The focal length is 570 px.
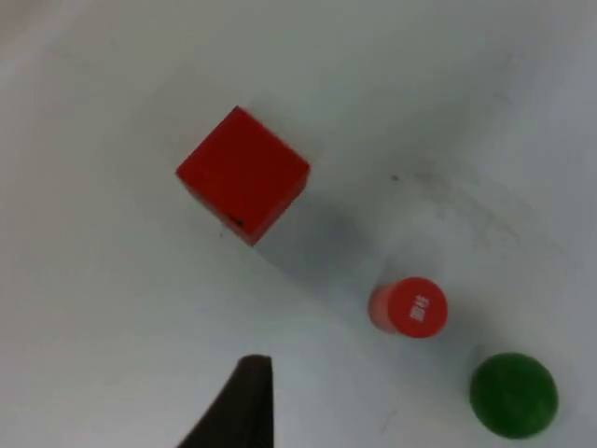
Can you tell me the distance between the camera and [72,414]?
0.302 m

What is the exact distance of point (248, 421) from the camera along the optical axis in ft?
0.283

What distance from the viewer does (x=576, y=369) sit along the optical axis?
32.7cm

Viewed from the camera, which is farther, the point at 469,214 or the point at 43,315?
the point at 469,214

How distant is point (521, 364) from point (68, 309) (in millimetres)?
240

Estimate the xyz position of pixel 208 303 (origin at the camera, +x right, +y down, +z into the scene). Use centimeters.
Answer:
(-5.0, 3.5, 31.7)

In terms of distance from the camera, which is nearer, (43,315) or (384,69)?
(43,315)

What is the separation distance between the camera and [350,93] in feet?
1.125

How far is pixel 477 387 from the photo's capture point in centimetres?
29.8

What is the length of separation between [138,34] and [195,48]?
34 millimetres

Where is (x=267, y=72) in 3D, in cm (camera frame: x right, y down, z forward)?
(-1.8, -10.1, 34.1)

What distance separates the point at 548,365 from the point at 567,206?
0.094 metres

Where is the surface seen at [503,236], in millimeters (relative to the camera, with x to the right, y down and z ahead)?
(121, -2, 336)

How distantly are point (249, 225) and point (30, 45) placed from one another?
178 millimetres

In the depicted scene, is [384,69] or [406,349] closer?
[406,349]

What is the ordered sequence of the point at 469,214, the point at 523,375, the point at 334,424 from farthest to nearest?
the point at 469,214 → the point at 334,424 → the point at 523,375

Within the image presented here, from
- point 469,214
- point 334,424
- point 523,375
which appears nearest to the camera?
point 523,375

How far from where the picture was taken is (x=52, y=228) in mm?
317

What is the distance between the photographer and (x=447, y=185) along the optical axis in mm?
338

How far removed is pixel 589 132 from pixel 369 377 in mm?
201

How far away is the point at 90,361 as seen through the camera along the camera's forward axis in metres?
0.307

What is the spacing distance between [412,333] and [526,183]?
13.7cm

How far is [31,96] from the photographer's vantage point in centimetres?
32.8
